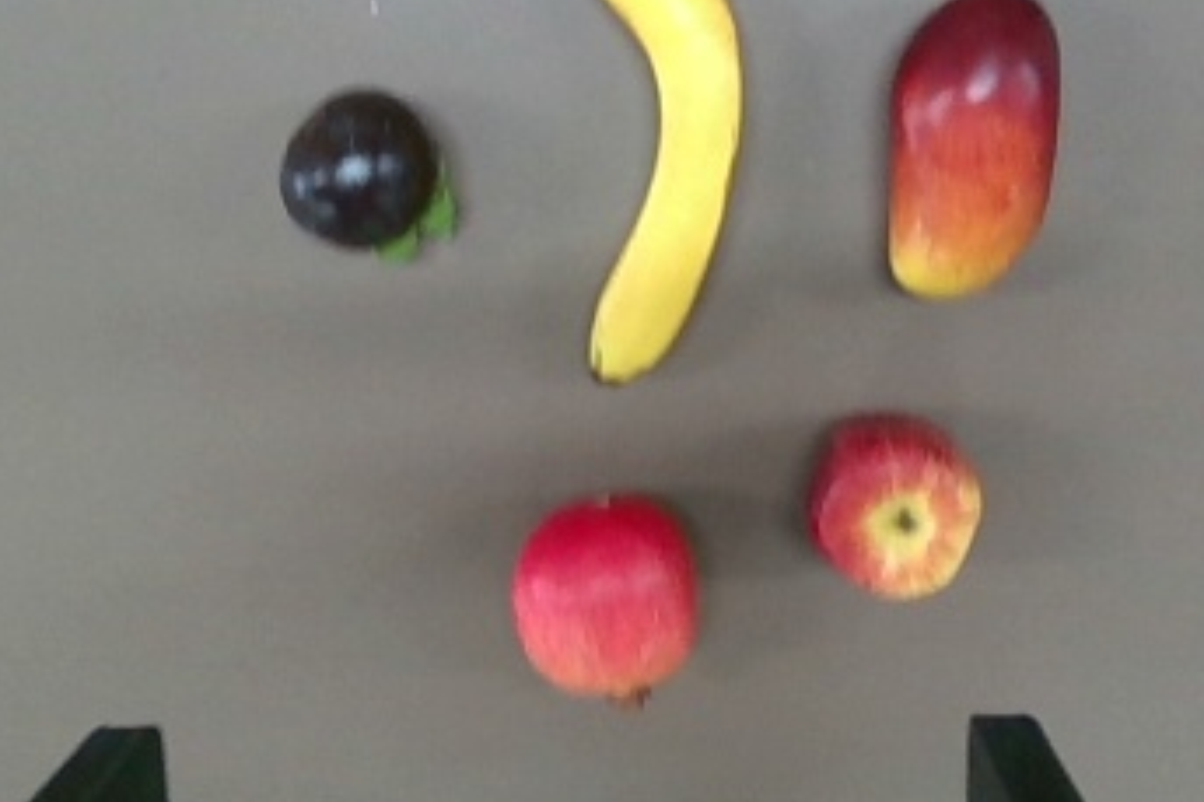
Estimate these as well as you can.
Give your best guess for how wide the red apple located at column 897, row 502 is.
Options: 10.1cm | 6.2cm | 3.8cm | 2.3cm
6.2cm
